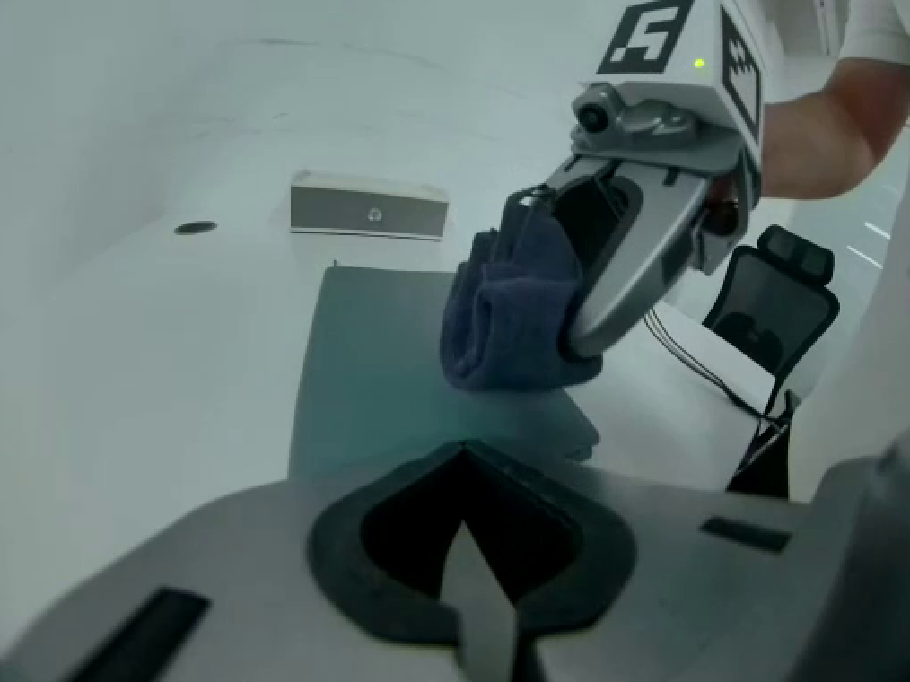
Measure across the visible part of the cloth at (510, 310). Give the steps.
True span ≈ 7.9 cm
Endpoints: (494, 229), (526, 391)
Apparent span = √((526 − 494)² + (391 − 229)²) = 165 px
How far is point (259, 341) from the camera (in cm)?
15.9
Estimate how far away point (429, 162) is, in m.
0.506
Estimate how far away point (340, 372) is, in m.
0.142
